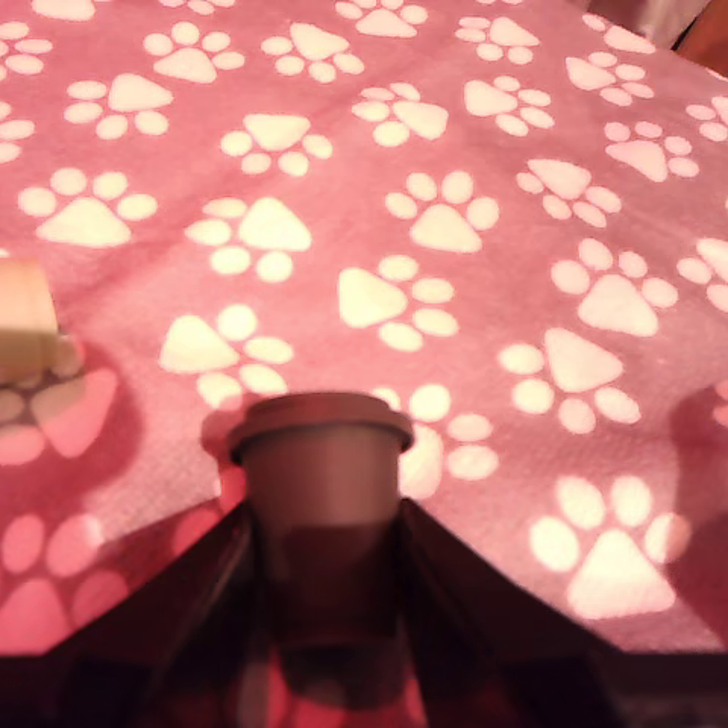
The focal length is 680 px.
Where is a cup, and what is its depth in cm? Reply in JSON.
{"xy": [316, 454], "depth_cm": 11.2}
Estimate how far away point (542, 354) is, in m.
0.172
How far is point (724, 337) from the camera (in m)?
0.182
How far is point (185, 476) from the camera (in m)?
0.139
